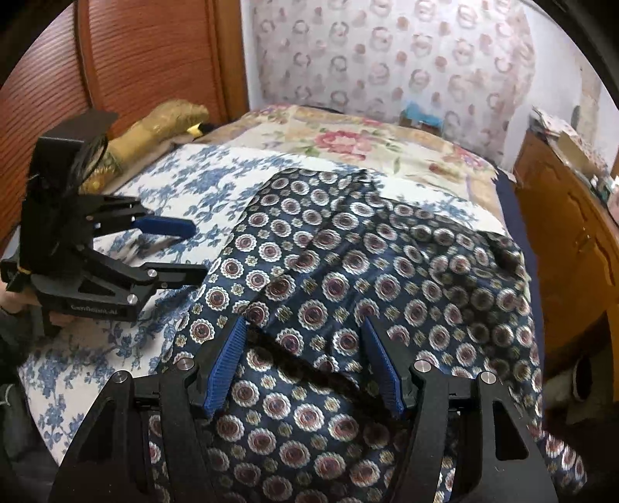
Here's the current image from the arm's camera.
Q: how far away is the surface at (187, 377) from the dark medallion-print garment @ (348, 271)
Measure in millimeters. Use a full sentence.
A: The Euclidean distance from the dark medallion-print garment @ (348, 271) to the surface at (187, 377) measures 107 millimeters.
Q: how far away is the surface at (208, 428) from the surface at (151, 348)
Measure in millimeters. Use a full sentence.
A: The Euclidean distance from the surface at (151, 348) to the surface at (208, 428) measures 80 millimeters.
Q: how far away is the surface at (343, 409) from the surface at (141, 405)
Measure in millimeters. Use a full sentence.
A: The Euclidean distance from the surface at (141, 405) to the surface at (343, 409) measures 97 millimeters.
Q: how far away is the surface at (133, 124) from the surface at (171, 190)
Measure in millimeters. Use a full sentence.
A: The Euclidean distance from the surface at (171, 190) to the surface at (133, 124) measures 786 millimeters.
